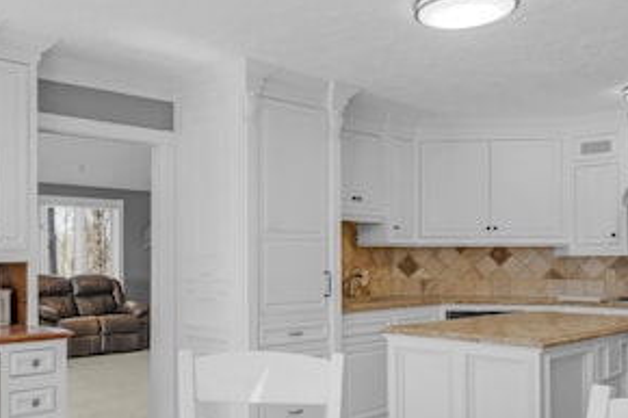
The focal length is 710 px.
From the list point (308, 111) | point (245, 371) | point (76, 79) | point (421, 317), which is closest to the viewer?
point (245, 371)

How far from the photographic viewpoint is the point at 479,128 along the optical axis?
19.9 ft

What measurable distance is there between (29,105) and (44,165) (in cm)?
488

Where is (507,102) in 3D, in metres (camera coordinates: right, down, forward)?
(1.34, -0.74, 5.51)

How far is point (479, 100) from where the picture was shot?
5414 mm

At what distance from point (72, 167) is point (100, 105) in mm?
4556

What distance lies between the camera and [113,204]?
9.40 m

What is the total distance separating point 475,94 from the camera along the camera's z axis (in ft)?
17.1

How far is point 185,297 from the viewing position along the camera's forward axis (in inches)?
169

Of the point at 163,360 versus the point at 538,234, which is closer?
the point at 163,360

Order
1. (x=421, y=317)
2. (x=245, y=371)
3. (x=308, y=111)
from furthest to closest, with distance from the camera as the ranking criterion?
1. (x=421, y=317)
2. (x=308, y=111)
3. (x=245, y=371)

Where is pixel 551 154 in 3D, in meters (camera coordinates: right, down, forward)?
(1.80, -0.40, 6.04)

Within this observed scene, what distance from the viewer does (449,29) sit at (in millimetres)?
3429

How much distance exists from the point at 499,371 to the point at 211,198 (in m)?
1.98

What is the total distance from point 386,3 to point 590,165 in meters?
3.23

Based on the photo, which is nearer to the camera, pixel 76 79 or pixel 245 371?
pixel 245 371

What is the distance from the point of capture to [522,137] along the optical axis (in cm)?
607

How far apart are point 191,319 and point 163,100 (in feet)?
4.47

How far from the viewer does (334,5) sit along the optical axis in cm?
328

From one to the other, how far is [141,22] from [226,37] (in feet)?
1.56

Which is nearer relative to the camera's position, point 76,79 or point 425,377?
point 425,377

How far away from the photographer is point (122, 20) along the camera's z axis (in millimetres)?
3255

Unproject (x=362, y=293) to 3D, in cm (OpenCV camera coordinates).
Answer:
(37, 70, 594)
